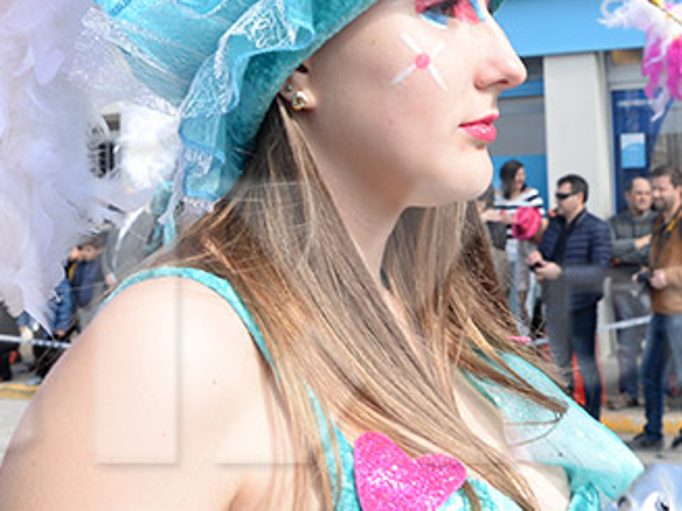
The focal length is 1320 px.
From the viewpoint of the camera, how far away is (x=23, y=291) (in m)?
2.06

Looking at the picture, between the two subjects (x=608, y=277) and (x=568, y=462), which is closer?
(x=568, y=462)

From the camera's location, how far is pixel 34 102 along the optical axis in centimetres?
206

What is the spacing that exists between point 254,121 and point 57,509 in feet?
1.67

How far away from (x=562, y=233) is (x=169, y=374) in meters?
7.78

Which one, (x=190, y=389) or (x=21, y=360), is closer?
(x=190, y=389)

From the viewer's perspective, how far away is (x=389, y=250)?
1779 millimetres

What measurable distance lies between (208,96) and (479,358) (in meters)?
0.58

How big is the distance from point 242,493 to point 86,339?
21 cm

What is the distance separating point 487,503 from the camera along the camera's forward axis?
4.68 feet

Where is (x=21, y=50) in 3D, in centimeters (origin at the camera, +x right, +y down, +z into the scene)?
(-50, -32, 204)

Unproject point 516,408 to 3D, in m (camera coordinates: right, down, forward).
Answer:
(0.23, 0.20, 1.75)

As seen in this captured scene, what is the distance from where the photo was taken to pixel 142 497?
1197mm

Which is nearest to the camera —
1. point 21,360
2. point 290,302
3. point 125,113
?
point 290,302

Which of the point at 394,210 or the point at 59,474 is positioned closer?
the point at 59,474

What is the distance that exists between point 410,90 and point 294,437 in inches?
15.6

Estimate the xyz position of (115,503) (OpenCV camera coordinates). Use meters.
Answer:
(-0.20, 0.22, 1.19)

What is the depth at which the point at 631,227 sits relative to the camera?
9803 millimetres

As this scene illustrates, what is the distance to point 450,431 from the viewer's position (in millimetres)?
1465

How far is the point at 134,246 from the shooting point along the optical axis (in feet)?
5.99

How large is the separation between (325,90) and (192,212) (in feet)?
0.76

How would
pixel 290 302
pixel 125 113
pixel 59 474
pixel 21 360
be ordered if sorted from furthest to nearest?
pixel 21 360
pixel 125 113
pixel 290 302
pixel 59 474

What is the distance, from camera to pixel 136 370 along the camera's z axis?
125 cm
